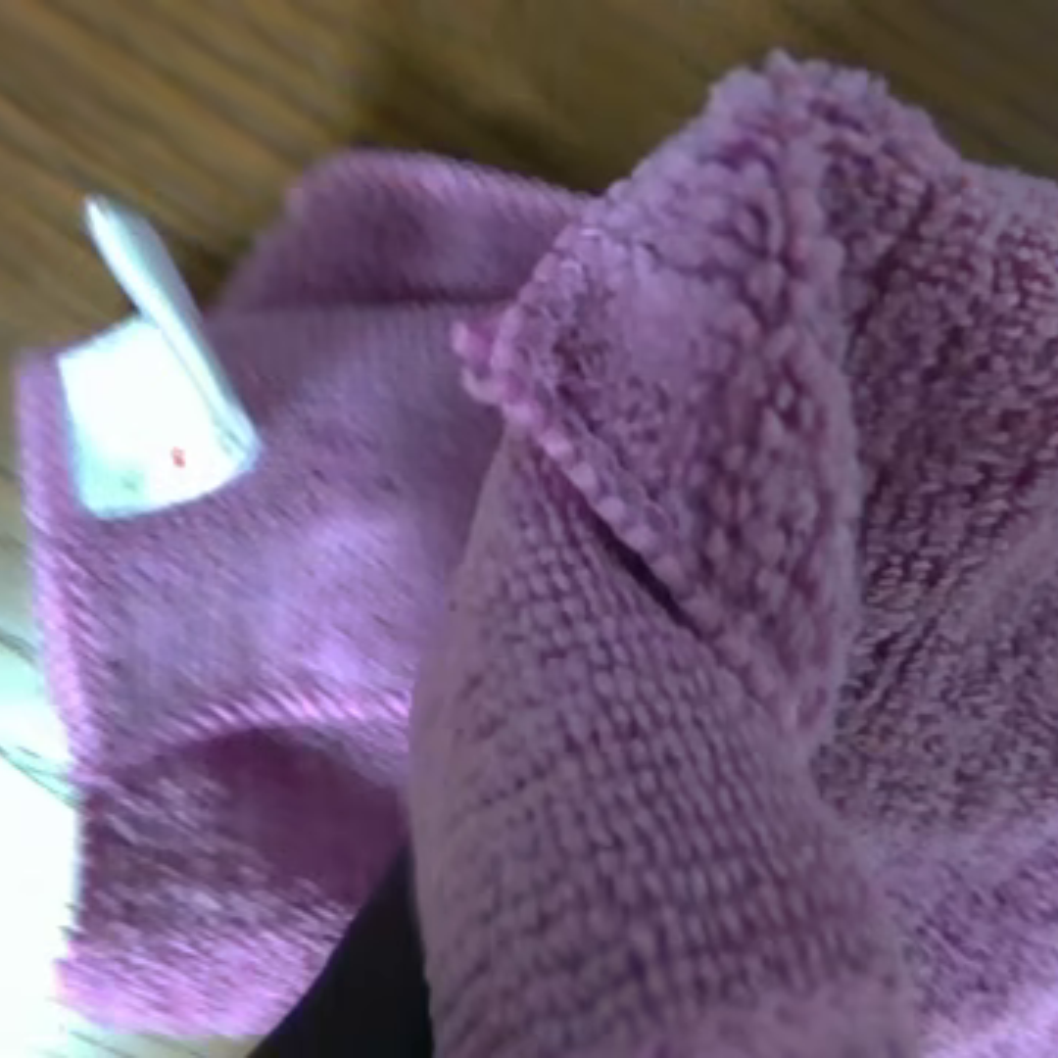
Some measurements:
Looking at the small white tag at pixel (154,454), how wide is it?
It's about 19mm across.
Say which is more distant from the camera: the small white tag at pixel (154,454) or the cloth at pixel (827,633).
That's the small white tag.
